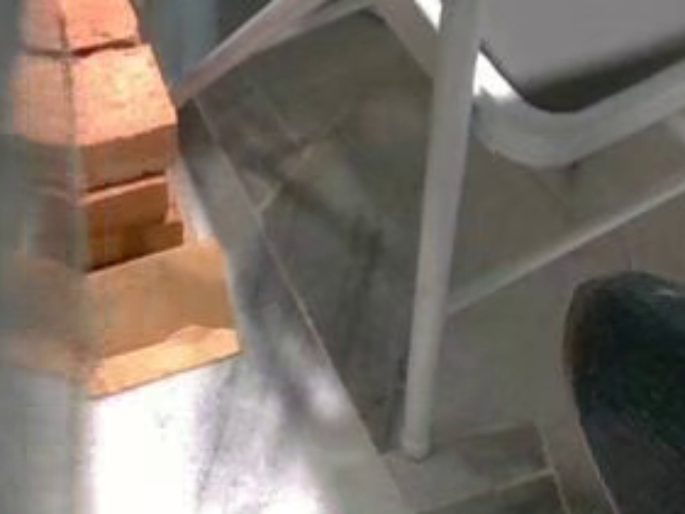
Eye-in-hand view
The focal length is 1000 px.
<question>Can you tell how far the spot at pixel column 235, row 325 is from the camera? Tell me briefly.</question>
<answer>Roughly 85.6 cm.</answer>
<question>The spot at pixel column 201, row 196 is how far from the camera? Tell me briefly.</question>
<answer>About 91.2 cm.</answer>
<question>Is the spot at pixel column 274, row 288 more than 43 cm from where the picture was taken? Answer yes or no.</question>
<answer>yes</answer>
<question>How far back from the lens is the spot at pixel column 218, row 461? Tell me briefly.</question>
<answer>79.8 cm.</answer>
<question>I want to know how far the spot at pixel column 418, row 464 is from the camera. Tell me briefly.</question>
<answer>Looks like 82.1 cm.</answer>
